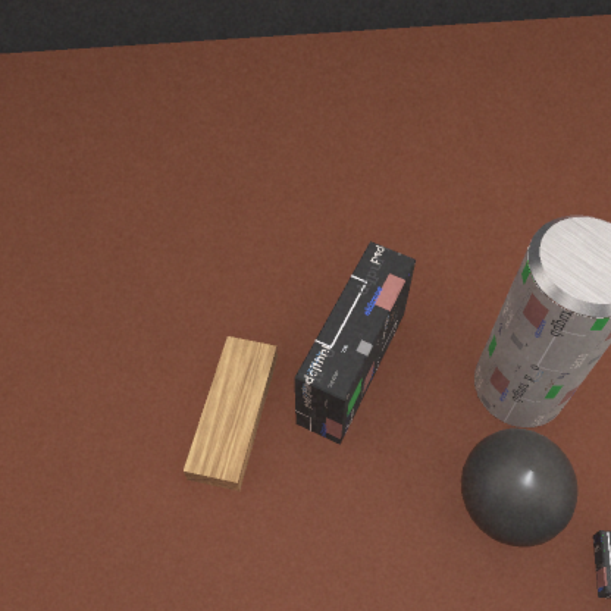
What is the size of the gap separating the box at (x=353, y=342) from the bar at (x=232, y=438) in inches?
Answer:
0.8
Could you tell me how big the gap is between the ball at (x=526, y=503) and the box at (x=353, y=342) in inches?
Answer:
2.5
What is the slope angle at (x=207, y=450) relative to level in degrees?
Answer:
0
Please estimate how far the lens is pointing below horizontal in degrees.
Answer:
60
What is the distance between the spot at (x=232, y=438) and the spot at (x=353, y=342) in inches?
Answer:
3.3
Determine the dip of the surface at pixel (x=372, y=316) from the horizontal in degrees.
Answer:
0
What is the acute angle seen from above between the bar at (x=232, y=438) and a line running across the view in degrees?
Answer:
77
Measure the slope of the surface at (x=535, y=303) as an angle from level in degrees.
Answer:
90
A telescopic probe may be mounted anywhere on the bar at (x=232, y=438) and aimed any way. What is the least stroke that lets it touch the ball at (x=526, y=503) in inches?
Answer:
4.4
